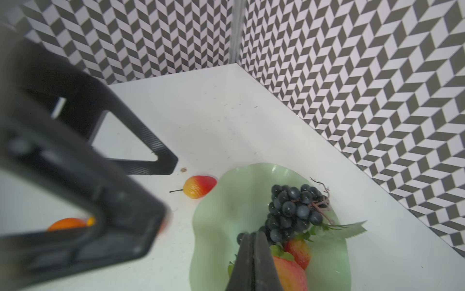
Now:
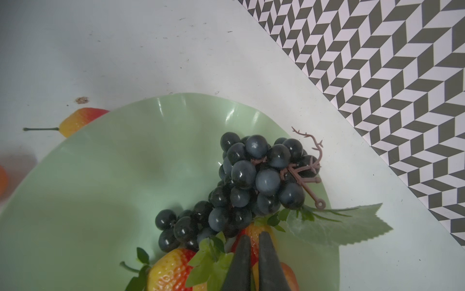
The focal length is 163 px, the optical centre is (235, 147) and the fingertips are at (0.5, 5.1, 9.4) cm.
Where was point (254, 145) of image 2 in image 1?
[292, 192]
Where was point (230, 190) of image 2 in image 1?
[279, 218]
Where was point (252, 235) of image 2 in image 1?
[294, 245]
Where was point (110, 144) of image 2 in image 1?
[213, 197]
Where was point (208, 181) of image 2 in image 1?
[262, 213]
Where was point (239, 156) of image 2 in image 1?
[285, 198]
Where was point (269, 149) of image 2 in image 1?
[300, 194]
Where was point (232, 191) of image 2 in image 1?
[281, 218]
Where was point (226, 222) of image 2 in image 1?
[281, 235]
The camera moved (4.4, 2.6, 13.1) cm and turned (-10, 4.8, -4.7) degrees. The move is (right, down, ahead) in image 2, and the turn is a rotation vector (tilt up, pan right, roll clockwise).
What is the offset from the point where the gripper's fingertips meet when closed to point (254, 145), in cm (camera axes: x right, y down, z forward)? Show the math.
In image 1: (292, 192)
Lens distortion: small, but non-square pixels can throw off triangulation
Depth ≈ 11.8 cm
Right of the camera = (x - centre x) × depth / focal length = (254 - 235) × 11.8 / 163 = 1.4 cm
Down from the camera = (y - centre y) × depth / focal length = (145 - 147) × 11.8 / 163 = -0.1 cm
Offset = (right, down, depth) - fingertips = (1.4, -0.1, 11.8) - (0.5, 5.1, 9.4) = (0.9, -5.2, 2.4) cm
Between the fingers? no
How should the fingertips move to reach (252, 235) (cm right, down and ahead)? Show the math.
In image 1: (294, 245)
Lens distortion: small, but non-square pixels can throw off triangulation
Depth ≈ 13.6 cm
Right of the camera ≈ 1.4 cm
Down from the camera ≈ 6.9 cm
Offset = (right, down, depth) - fingertips = (1.4, 6.9, 13.6) - (0.5, 5.1, 9.4) = (0.9, 1.8, 4.2) cm
Between the fingers? no
